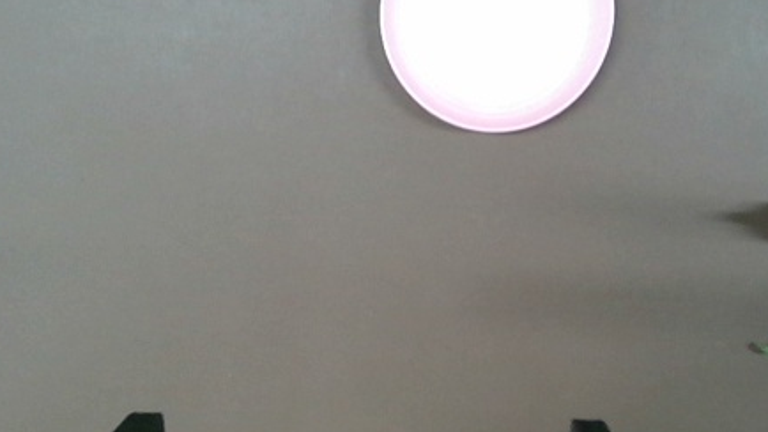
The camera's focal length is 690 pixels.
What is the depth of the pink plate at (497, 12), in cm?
58.6
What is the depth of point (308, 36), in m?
0.615
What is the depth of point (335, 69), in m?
0.619
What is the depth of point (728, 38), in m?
0.602
